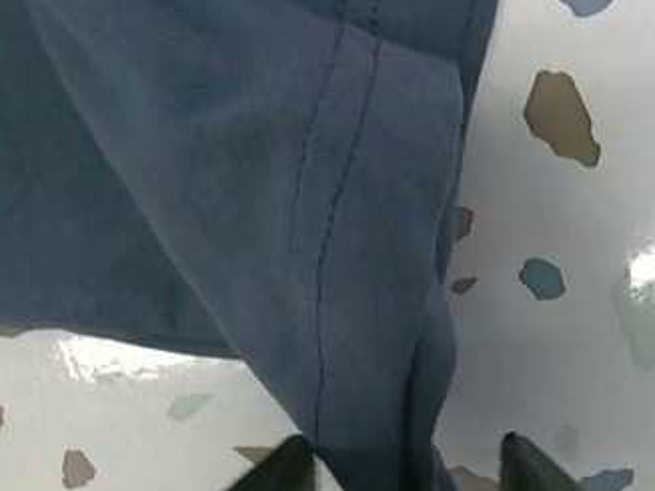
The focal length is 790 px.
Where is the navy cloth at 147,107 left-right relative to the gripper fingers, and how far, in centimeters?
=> 4.0 cm left
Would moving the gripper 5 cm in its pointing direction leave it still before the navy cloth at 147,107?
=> No
